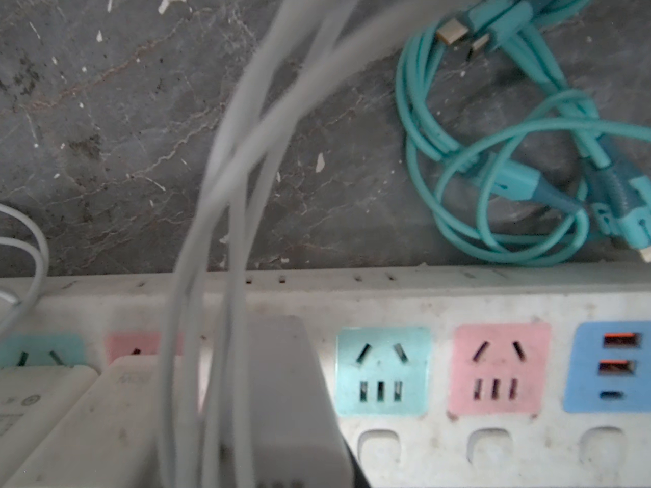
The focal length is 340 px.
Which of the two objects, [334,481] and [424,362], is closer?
[334,481]

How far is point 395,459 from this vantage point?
5.40 inches

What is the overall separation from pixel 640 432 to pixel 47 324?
222 mm

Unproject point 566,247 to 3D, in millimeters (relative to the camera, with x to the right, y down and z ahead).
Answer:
(92, 2, 151)

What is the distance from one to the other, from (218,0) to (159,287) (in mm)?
103

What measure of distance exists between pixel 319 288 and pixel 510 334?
0.228 feet

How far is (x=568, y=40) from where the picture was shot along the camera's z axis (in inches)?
5.74

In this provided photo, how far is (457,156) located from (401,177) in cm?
2.2

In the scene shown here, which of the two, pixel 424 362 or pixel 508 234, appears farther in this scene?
pixel 508 234

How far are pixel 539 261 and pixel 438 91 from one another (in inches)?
2.92

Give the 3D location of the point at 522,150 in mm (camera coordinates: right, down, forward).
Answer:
(77, -35, 152)

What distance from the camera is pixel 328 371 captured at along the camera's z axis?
0.415 ft

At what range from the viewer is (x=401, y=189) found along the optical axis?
5.83 inches

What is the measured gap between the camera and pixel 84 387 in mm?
106

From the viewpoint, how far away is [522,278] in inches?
5.53

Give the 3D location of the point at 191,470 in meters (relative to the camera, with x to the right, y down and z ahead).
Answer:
(-0.027, 0.043, 0.066)

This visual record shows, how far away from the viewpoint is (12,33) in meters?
0.114

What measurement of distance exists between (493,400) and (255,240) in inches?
4.22

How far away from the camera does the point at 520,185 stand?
0.140 m

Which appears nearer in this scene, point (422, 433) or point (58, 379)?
point (58, 379)

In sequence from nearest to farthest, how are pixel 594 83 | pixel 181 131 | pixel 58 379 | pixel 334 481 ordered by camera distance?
pixel 334 481 < pixel 58 379 < pixel 181 131 < pixel 594 83

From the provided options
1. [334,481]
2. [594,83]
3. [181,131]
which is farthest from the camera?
[594,83]

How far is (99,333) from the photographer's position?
0.365ft
